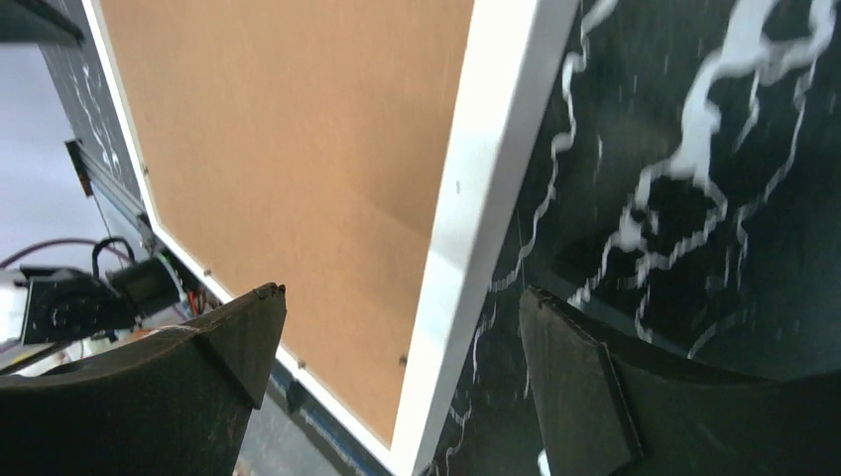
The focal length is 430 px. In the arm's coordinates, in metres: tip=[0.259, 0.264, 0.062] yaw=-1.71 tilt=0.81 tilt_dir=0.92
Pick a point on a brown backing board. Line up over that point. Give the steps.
Brown backing board: at (290, 93)
Spot straight below the gripper: (440, 266)
Offset right in the picture ≈ -0.089 m
Offset up in the picture ≈ 0.052 m
Picture right, in the arm's axes = (cos(yaw), sin(yaw)) = (cos(-1.71), sin(-1.71)) = (-0.139, -0.990)
Picture up, in the arm's axes = (-sin(yaw), cos(yaw)) = (0.990, -0.139)
Move = offset right * picture right + offset up * picture up = -0.089 * (-0.139, -0.990) + 0.052 * (0.990, -0.139) = (0.064, 0.081) m
Target = tip + move = (0.259, 0.264) + (0.064, 0.081) = (0.323, 0.345) m
Length of the move = sqrt(0.064^2 + 0.081^2) = 0.103 m
Lined up already (within 0.02 m)? 0.103 >= 0.02, so no
